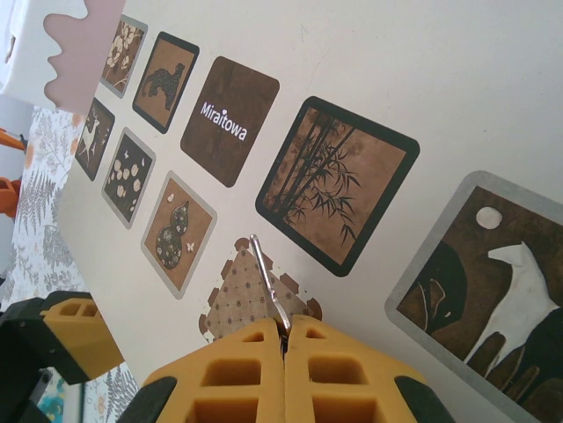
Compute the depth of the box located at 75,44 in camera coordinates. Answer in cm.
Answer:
33.9 centimetres
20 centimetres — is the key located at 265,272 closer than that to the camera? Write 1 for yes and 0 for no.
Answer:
1
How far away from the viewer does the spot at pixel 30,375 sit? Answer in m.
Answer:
0.205 metres
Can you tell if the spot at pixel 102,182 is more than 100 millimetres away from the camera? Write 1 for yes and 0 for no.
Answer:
1
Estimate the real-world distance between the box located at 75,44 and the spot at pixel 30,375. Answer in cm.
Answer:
30.0 centimetres
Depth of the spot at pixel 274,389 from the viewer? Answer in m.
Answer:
0.061 metres
